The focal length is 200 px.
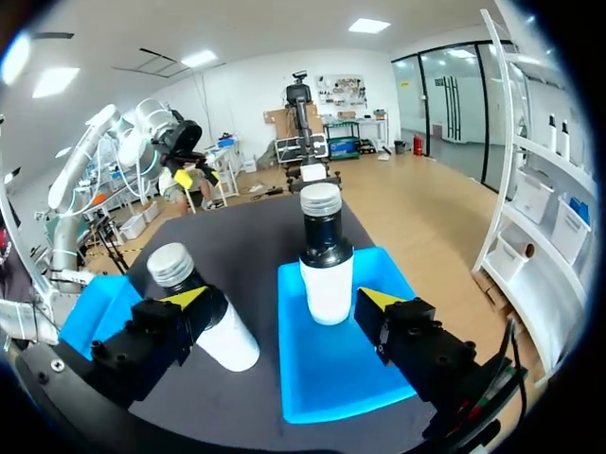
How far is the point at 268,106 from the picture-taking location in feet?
11.910

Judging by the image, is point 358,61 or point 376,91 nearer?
point 358,61

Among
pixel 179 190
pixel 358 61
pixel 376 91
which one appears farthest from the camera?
pixel 376 91

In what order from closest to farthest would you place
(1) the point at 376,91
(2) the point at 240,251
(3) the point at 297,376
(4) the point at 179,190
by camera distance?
(3) the point at 297,376, (2) the point at 240,251, (4) the point at 179,190, (1) the point at 376,91

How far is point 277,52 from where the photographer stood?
304.5cm

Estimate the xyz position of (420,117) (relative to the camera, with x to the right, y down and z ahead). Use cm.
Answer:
(264.4, -212.7, 306.6)

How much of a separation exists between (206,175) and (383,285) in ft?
1.442

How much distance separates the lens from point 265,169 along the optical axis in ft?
12.622

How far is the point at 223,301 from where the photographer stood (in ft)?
0.597

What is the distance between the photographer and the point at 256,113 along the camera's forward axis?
144.89 inches

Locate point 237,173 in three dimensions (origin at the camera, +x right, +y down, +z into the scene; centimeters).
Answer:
(-110.3, -96.7, 387.6)

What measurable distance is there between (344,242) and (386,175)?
292.0 cm

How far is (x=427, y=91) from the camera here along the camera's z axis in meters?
2.549

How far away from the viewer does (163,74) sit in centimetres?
247.8

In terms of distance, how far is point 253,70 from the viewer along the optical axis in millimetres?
3219

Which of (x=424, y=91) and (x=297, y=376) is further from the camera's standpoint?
(x=424, y=91)

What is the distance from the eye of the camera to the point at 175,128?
0.386 metres

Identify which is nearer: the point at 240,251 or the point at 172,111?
the point at 240,251

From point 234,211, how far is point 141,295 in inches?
16.07

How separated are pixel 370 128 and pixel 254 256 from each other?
445.2 cm

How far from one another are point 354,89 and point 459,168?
2.700m

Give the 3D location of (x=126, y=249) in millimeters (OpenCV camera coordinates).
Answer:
(-2304, 391, 2068)

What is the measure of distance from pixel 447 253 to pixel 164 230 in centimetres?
184.0
